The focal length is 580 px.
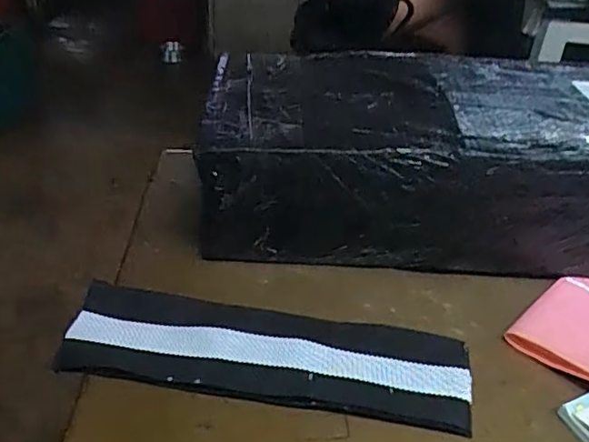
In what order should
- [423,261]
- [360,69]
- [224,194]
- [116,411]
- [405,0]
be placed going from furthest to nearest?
[405,0]
[360,69]
[423,261]
[224,194]
[116,411]

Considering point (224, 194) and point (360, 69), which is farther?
point (360, 69)

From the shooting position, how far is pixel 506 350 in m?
0.440

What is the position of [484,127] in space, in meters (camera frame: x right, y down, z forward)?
(0.151, -0.074, 0.461)

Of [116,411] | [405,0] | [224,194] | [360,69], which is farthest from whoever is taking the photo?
[405,0]

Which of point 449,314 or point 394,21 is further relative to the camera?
point 394,21

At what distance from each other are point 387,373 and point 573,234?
0.662 feet

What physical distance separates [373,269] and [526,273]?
0.439 feet

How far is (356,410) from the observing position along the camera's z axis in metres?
0.386

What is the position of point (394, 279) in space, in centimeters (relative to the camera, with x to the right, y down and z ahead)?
(9.0, 5.2, 51.6)

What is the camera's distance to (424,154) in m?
0.434

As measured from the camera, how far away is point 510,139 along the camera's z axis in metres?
0.450

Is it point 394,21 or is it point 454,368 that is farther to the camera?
point 394,21

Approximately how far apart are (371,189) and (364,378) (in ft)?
0.466

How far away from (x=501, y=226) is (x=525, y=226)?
0.020 meters

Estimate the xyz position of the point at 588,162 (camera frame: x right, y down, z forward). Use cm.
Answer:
(22.2, -4.4, 43.4)

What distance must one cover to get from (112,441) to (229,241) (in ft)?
0.600

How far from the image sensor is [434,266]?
50.4cm

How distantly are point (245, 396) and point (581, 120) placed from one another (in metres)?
0.355

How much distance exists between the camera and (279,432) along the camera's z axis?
373mm

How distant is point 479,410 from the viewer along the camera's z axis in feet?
1.289

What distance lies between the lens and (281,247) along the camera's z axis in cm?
49.0

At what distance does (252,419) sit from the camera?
0.383 metres
